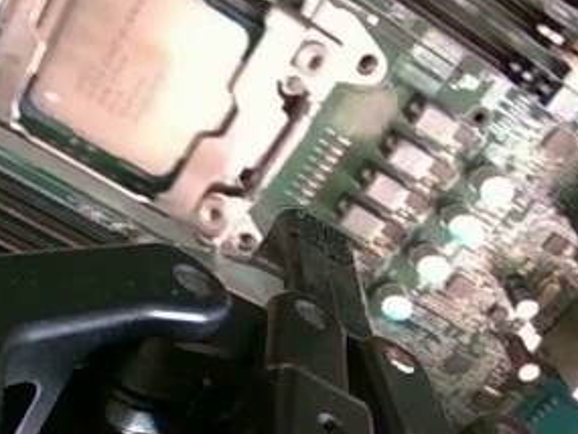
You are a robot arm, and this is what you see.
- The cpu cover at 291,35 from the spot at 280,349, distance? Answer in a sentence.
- I'd say 10.1 centimetres.
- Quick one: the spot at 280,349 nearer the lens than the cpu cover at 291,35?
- Yes.
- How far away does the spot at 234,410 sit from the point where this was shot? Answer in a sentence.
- I'd estimate 10.7 centimetres.
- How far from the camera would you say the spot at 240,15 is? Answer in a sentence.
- It's roughly 19.0 centimetres from the lens.
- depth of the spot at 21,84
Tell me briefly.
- 19.3 centimetres.
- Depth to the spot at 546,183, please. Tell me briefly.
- Roughly 21.8 centimetres from the viewpoint.
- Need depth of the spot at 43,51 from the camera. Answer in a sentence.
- It's roughly 19.0 centimetres from the lens.
